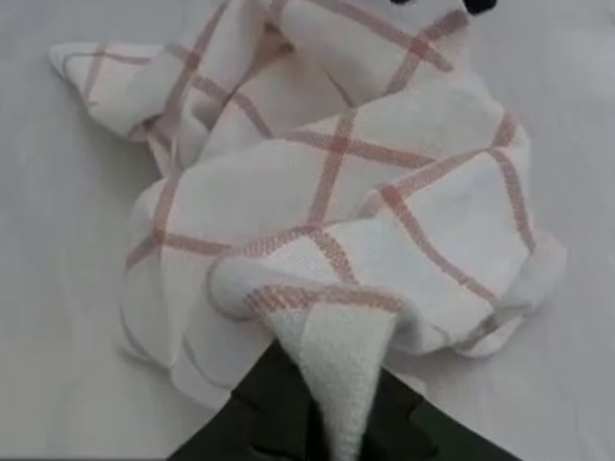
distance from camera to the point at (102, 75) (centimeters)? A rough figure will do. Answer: 33 cm
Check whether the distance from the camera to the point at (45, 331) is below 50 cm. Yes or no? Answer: Yes
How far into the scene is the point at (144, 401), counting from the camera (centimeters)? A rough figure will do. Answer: 25 cm
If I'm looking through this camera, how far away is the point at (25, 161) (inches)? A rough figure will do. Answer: 12 in
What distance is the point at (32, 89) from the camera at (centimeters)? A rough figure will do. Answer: 35 cm
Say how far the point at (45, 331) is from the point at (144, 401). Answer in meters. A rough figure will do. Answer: 0.06 m
